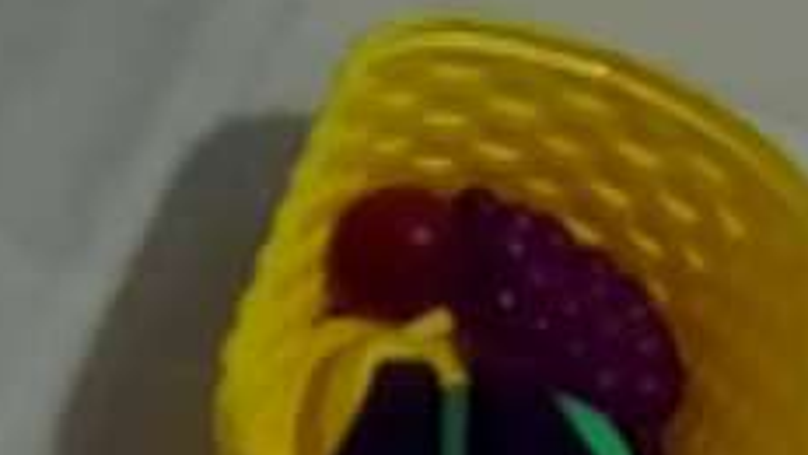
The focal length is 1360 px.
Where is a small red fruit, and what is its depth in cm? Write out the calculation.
Position in the image: (393, 229)
Edge pixels: (393, 187), (393, 320)
Span in the image = 320 − 187 = 133 px
Physical span ≈ 5.3 cm
Depth = focal length × physical span ÷ span in the image = 1360 × 5.3 ÷ 133 = 54.2 cm
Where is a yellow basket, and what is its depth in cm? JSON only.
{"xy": [491, 106], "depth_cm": 53.8}
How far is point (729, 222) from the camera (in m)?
0.527
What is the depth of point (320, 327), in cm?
51.3
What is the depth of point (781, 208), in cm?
50.6
